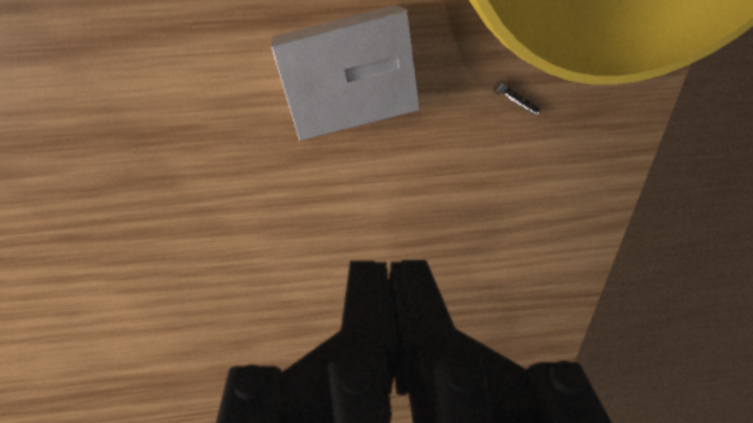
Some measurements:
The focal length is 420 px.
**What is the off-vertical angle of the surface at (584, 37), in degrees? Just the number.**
36

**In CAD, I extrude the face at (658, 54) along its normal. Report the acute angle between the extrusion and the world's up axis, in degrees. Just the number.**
81

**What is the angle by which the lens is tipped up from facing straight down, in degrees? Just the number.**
33

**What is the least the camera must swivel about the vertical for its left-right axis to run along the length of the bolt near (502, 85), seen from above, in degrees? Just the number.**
33

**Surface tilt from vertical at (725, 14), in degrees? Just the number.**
10

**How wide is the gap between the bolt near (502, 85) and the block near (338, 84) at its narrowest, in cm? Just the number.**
5

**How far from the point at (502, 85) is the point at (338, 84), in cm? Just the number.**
10

